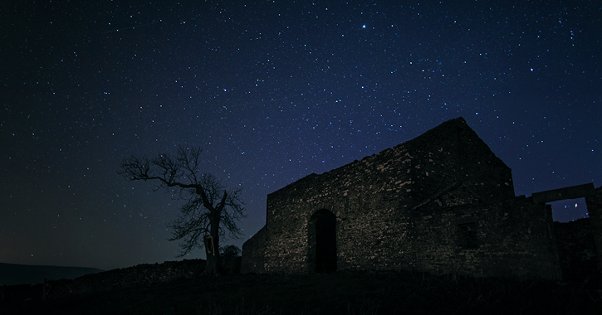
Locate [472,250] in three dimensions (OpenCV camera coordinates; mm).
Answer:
(4915, 2671, 9266)

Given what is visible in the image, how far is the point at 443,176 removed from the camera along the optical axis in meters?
12.6

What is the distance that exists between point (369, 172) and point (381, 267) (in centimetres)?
367

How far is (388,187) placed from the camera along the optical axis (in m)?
12.1

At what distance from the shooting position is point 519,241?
8438mm

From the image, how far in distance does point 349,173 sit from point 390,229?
129 inches

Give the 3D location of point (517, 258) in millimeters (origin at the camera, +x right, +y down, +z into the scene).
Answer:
(5611, 2612, 8391)

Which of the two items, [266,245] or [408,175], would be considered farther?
[266,245]

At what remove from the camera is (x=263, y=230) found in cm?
1902

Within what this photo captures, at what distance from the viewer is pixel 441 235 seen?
1005 centimetres

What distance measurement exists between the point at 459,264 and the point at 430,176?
3.57 metres

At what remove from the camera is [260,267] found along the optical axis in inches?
730

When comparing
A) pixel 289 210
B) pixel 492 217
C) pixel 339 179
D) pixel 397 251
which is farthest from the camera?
pixel 289 210

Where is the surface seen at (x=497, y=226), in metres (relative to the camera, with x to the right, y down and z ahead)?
(5.42, 1.91, 8.93)

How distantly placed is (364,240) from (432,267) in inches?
116

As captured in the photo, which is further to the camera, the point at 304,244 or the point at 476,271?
the point at 304,244

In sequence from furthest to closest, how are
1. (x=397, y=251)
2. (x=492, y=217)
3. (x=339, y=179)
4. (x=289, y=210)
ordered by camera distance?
(x=289, y=210), (x=339, y=179), (x=397, y=251), (x=492, y=217)

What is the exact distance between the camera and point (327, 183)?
1502cm

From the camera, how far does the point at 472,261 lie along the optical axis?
362 inches

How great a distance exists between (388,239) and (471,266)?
116 inches

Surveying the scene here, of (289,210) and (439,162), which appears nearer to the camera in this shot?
(439,162)

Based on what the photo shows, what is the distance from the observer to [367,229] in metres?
12.5

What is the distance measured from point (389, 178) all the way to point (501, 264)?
459 cm
